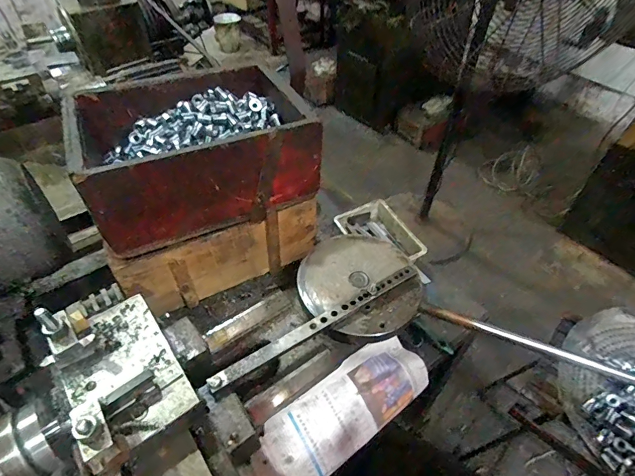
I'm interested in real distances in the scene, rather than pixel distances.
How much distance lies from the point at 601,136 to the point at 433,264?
1.486 m

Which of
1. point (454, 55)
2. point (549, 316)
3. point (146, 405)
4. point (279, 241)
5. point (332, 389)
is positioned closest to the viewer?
point (146, 405)

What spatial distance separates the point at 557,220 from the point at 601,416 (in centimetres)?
159.7

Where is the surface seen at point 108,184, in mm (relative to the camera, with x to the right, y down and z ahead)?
(-269, -70, 499)

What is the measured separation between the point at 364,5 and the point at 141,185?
1.997 metres

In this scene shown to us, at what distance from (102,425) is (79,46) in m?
1.067

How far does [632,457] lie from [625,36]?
1452mm

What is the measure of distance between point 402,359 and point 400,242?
0.896ft

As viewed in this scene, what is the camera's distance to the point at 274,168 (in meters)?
0.605

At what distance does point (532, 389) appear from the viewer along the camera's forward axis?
70.1 centimetres

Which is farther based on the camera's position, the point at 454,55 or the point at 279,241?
the point at 454,55

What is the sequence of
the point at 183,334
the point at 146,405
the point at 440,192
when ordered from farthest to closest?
the point at 440,192 → the point at 183,334 → the point at 146,405

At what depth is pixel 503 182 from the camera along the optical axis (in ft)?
7.293

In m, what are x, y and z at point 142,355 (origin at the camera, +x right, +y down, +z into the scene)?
(-0.207, 0.139, 0.458)

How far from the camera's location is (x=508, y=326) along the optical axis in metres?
1.548

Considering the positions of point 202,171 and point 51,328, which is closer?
point 51,328

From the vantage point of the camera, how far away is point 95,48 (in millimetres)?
1055

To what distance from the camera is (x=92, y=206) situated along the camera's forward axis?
50.7cm

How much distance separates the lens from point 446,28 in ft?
6.023

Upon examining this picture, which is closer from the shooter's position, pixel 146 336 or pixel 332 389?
pixel 146 336

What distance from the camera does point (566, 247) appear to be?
6.112 ft

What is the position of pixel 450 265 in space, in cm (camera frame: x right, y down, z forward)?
(56.8, 11.9, 165.5)

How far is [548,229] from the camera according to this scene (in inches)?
73.82
